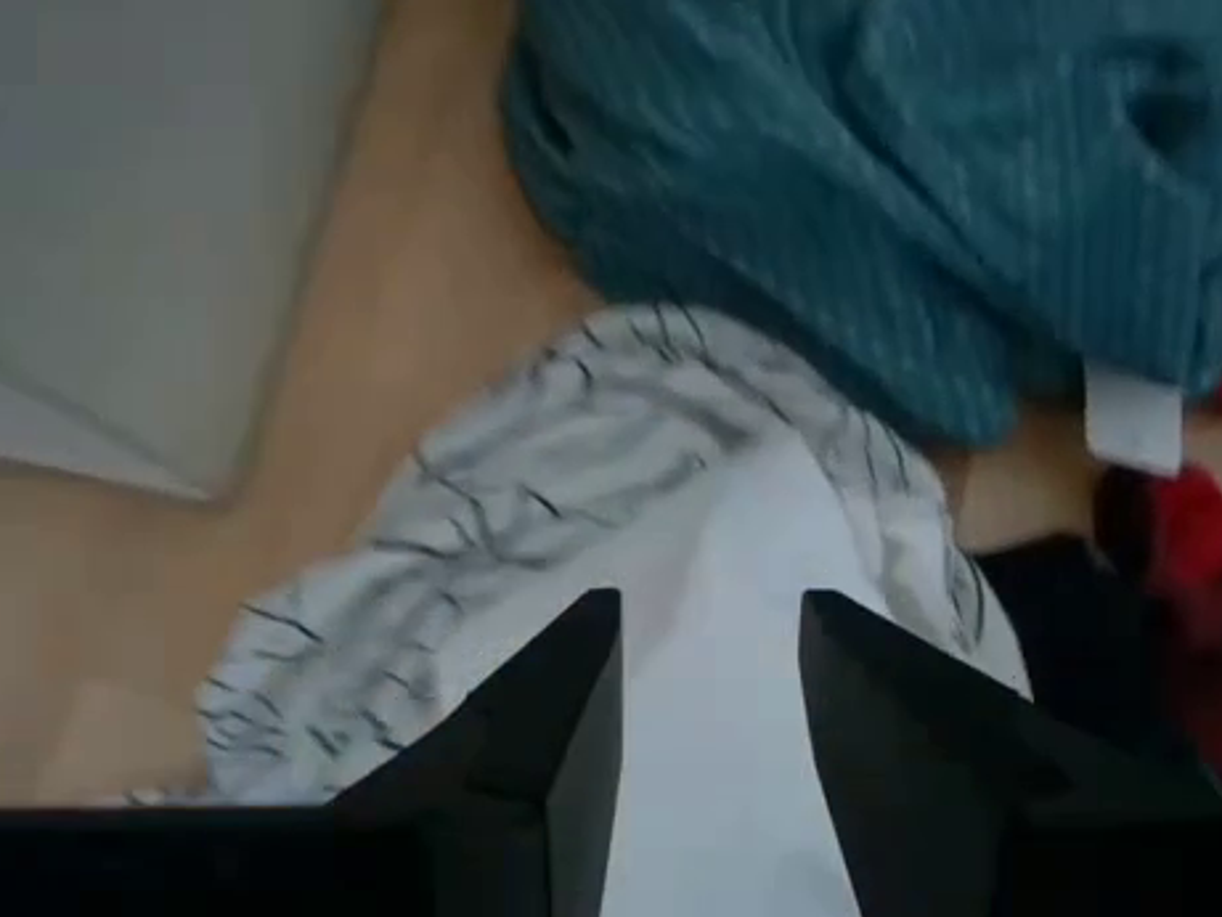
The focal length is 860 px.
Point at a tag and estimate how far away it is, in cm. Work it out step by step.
Position in the image: (1135, 409)
Opposite edges: (1085, 420), (1180, 420)
Apparent size = 1180 - 1085 = 95 px
Real size: about 3.3 cm
Depth = focal length * real size / apparent size = 860 * 3.3 / 95 = 29.9 cm
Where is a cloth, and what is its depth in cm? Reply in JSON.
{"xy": [944, 181], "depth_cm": 22.5}
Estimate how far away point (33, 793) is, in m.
0.248
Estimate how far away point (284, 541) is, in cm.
27.2
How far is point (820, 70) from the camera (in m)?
0.218
